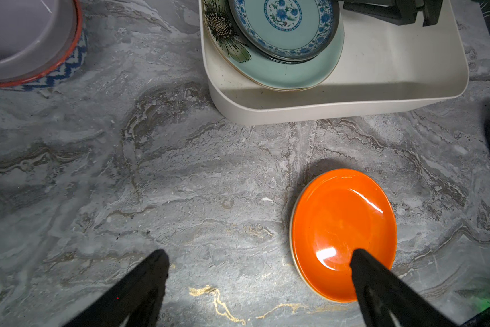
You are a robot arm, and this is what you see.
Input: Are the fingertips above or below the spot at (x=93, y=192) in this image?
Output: In the image, the fingertips are below the spot at (x=93, y=192).
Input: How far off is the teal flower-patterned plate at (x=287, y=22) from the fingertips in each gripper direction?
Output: Head 3.9 cm to the right, 11.8 cm up and 24.8 cm forward.
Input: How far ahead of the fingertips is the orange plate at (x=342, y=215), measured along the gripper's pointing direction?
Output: Around 14.1 cm to go.
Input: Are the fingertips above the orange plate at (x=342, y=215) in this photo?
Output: No.
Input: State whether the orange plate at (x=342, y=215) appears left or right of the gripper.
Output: For the orange plate at (x=342, y=215), it's right.
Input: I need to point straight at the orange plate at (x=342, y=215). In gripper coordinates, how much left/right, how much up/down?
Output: Aligning the claw with the orange plate at (x=342, y=215) in the end effector's frame takes 11.6 cm to the right and 10.7 cm down.
